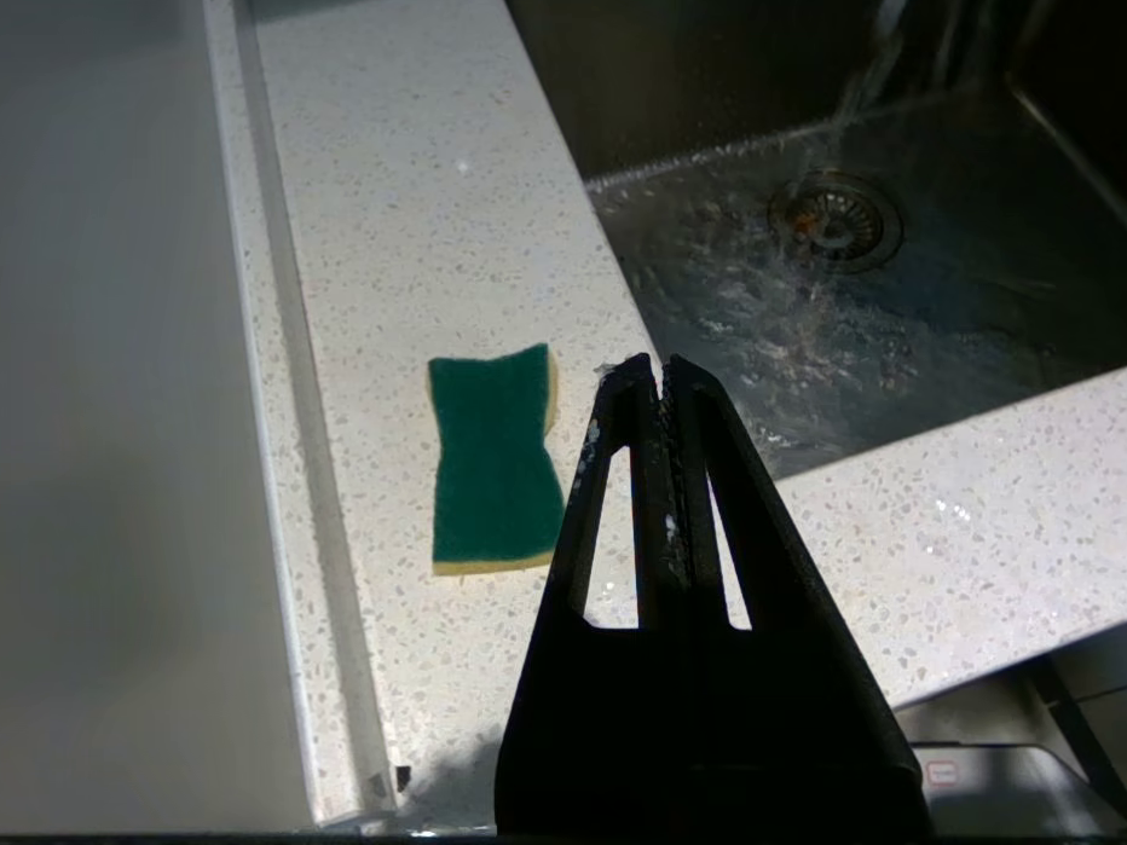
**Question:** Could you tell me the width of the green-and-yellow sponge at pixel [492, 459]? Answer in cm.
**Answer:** 5

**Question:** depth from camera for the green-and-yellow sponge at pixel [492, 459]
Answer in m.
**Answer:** 0.33

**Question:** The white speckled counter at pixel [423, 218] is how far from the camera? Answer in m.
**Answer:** 0.41

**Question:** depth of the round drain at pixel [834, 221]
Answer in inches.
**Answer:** 28

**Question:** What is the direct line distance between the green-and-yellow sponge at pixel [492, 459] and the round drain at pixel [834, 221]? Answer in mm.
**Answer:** 492

